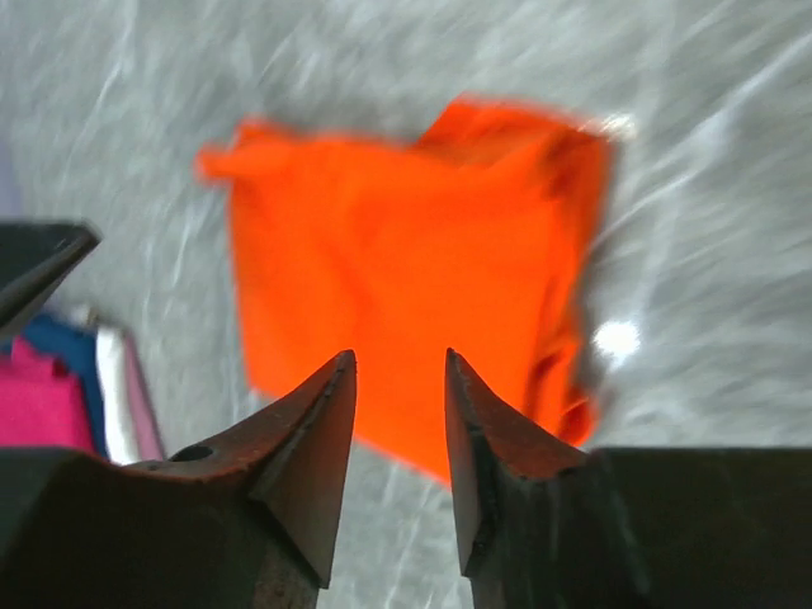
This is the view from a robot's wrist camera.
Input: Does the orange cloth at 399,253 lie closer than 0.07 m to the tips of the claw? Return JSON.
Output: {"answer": false}
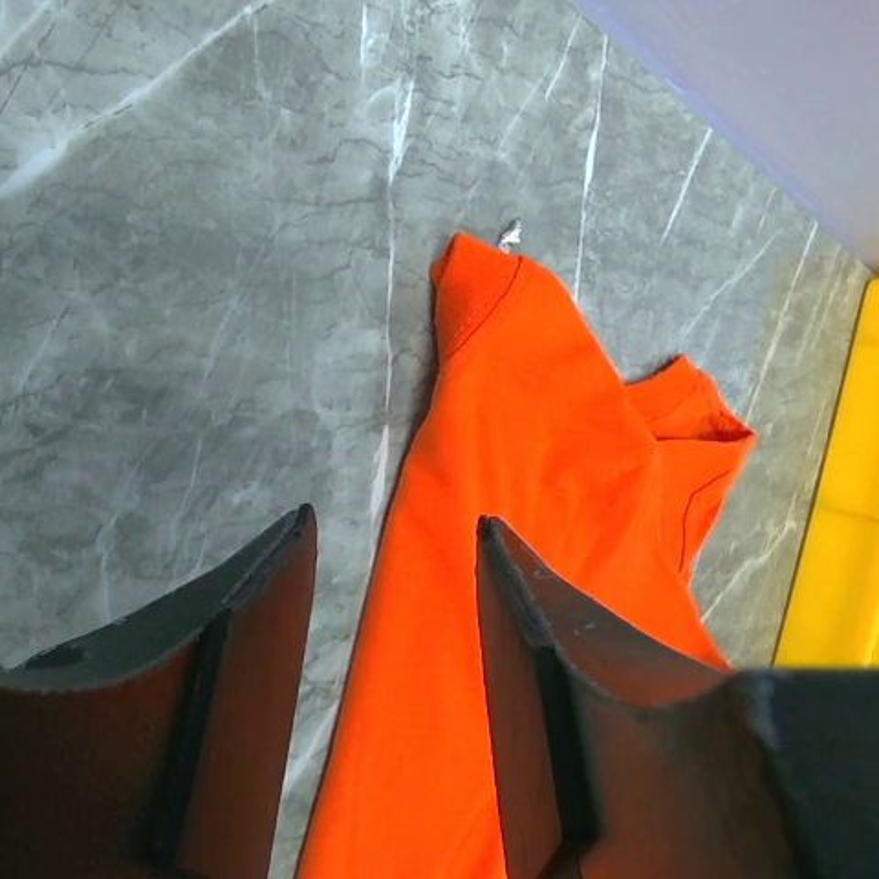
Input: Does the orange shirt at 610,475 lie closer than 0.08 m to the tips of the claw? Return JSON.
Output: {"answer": false}
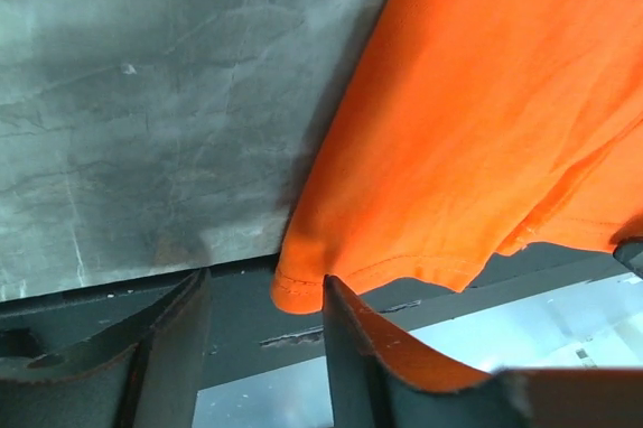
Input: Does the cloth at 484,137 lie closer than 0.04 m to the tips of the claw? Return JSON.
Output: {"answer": false}
